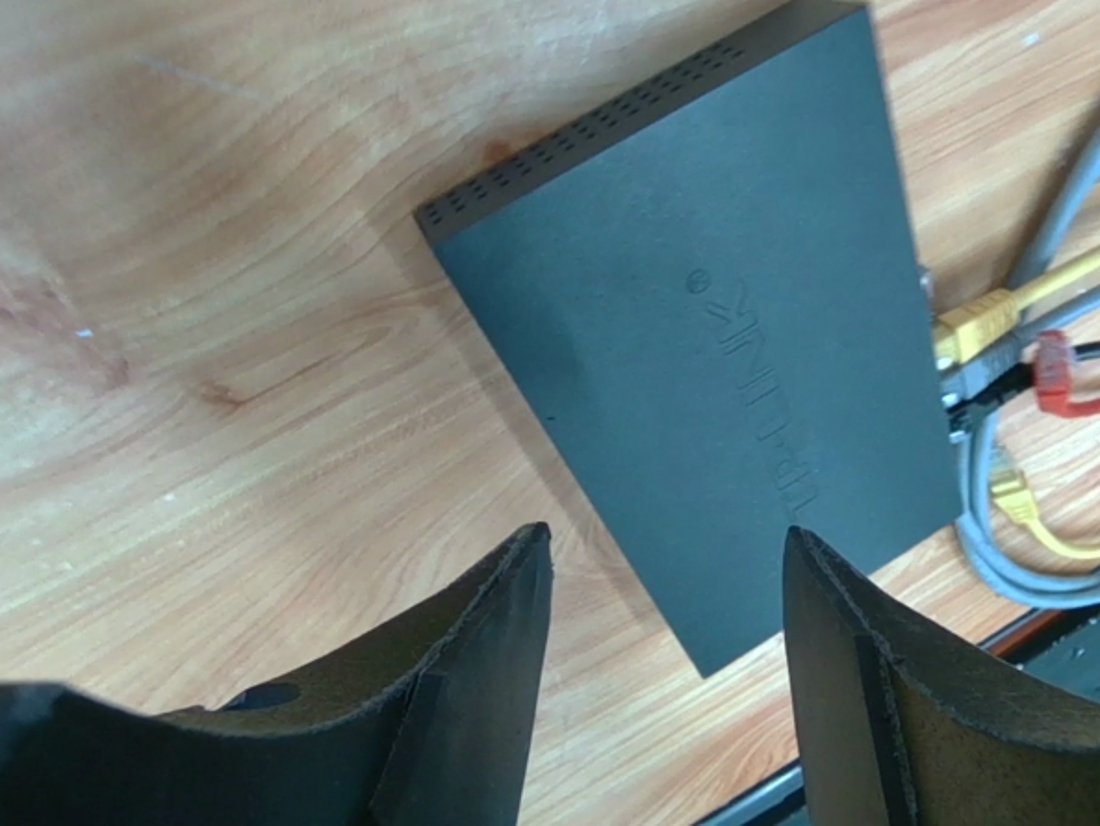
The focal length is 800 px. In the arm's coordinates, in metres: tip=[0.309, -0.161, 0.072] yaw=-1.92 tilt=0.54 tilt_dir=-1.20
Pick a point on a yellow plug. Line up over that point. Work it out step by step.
Yellow plug: at (985, 318)
Where the gripper would land: (586, 433)
Gap right in the image ≈ 0.123 m
Gap up in the image ≈ 0.008 m
Image right, in the arm's axes = (cos(yaw), sin(yaw)) = (cos(-1.92), sin(-1.92)) = (-0.342, -0.940)
Image up, in the arm's axes = (-sin(yaw), cos(yaw)) = (0.940, -0.342)
Move = gap right × image right + gap up × image up = 0.123 × (-0.342, -0.940) + 0.008 × (0.940, -0.342) = (-0.035, -0.118) m
Goal = tip + move = (0.309, -0.161) + (-0.035, -0.118) = (0.274, -0.279) m
Length of the move = √((-0.035)² + (-0.118)²) = 0.123 m
Lined up before moving (within 0.02 m)? 0.123 ≥ 0.02, so no
